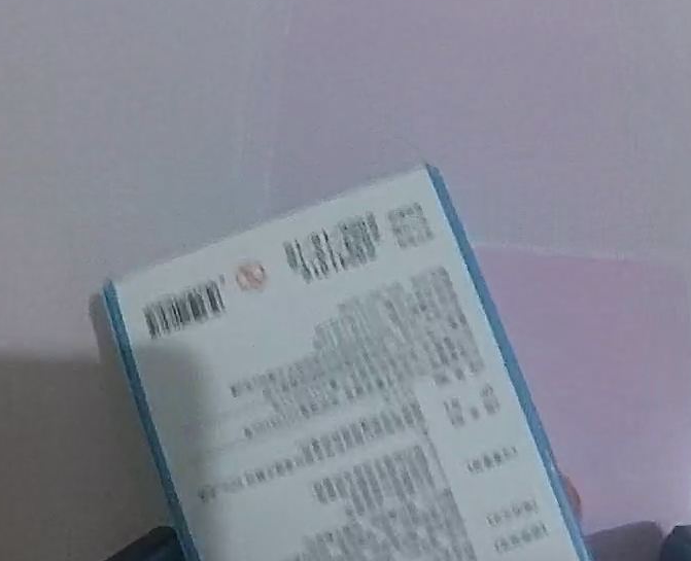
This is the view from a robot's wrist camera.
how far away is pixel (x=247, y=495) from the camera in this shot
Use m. Approx. 0.147 m.
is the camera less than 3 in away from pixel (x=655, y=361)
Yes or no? No.
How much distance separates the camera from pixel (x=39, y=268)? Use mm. Approx. 190 mm.
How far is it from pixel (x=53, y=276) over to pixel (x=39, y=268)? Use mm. Approx. 5 mm.
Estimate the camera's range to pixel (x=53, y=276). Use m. Approx. 0.189 m.
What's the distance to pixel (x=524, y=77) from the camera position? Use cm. Approx. 19.4 cm.
